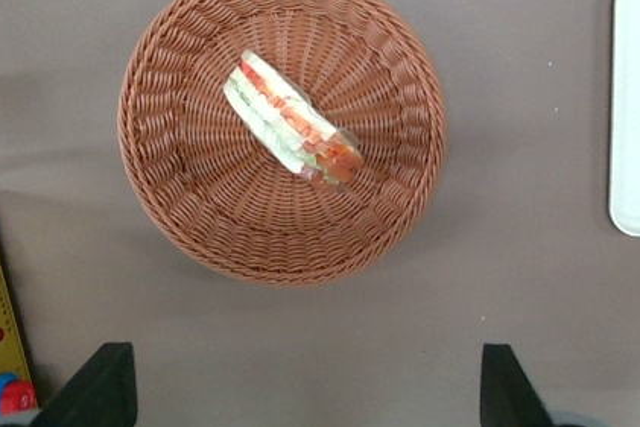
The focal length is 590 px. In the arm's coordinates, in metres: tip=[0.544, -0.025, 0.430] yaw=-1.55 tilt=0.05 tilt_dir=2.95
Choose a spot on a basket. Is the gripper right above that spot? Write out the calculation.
Basket: at (212, 187)
Spot straight below the gripper: (342, 151)
Gap right in the picture ≈ -0.133 m
Gap up in the picture ≈ -0.058 m
Picture right, in the arm's axes = (cos(yaw), sin(yaw)) = (cos(-1.55), sin(-1.55)) = (0.021, -1.000)
Picture up, in the arm's axes = (-sin(yaw), cos(yaw)) = (1.000, 0.021)
Move = gap right × picture right + gap up × picture up = -0.133 × (0.021, -1.000) + (-0.058) × (1.000, 0.021) = (-0.061, 0.132) m
Target = tip + move = (0.544, -0.025) + (-0.061, 0.132) = (0.483, 0.107) m
Distance to move = √((-0.061)² + 0.132²) = 0.145 m
Lined up (within 0.02 m)? 0.145 ≥ 0.02, so no
